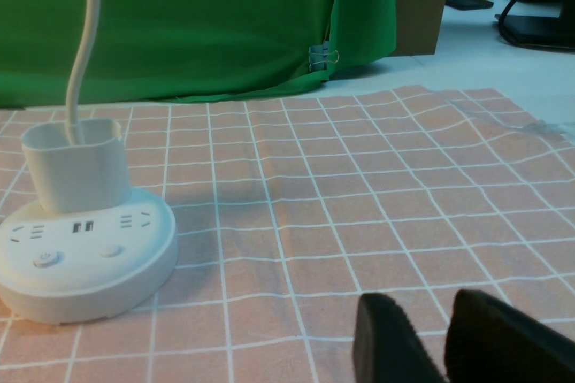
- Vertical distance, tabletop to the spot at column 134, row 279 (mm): 21
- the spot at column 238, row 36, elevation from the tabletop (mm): 70
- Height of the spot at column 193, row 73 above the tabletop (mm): 28
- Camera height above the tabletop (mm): 246
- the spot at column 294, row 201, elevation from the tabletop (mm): 0
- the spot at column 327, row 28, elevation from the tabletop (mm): 74
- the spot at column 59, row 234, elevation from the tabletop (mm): 29
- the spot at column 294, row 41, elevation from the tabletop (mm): 60
